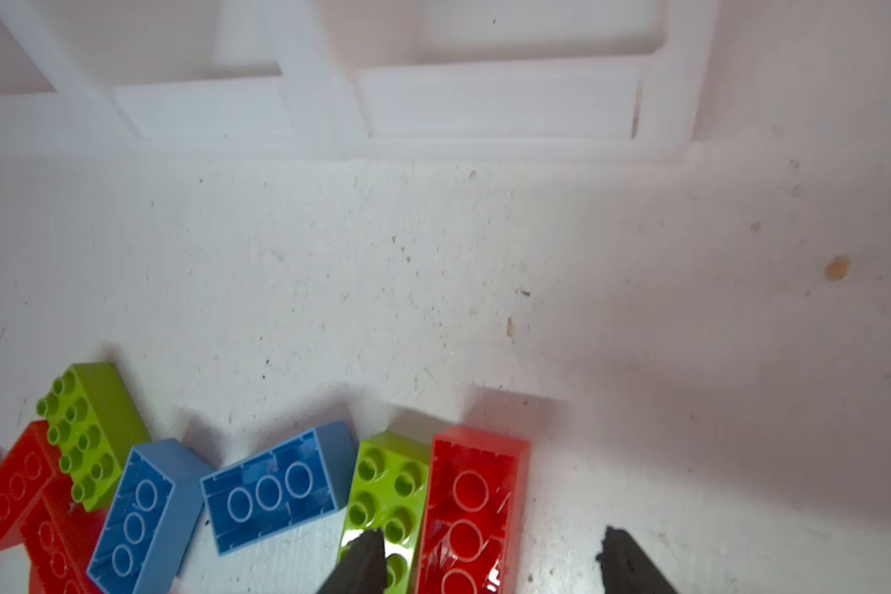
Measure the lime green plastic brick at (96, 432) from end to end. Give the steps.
Physical size ≈ 6.4 cm
Endpoints: (69, 367), (117, 483)
Size in the image = √((117 - 69)² + (483 - 367)²) = 126 px
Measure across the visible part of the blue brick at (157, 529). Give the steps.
Physical size ≈ 3.9 cm
Endpoints: (109, 512), (189, 541)
Size in the image = √((189 - 109)² + (541 - 512)²) = 85 px
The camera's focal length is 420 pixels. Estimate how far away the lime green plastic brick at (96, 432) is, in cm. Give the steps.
Distance from the camera = focal length × physical size / size in the image = 420 × 6.4 / 126 = 21.3 cm
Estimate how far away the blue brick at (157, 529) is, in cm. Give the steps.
Distance from the camera = focal length × physical size / size in the image = 420 × 3.9 / 85 = 19.3 cm
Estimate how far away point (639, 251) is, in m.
0.155
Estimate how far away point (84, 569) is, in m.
0.202
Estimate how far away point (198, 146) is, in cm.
18.3
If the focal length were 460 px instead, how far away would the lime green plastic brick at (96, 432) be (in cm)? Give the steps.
Distance from the camera = focal length × physical size / size in the image = 460 × 6.4 / 126 = 23.4 cm
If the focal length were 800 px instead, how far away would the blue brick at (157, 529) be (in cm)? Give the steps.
Distance from the camera = focal length × physical size / size in the image = 800 × 3.9 / 85 = 36.7 cm
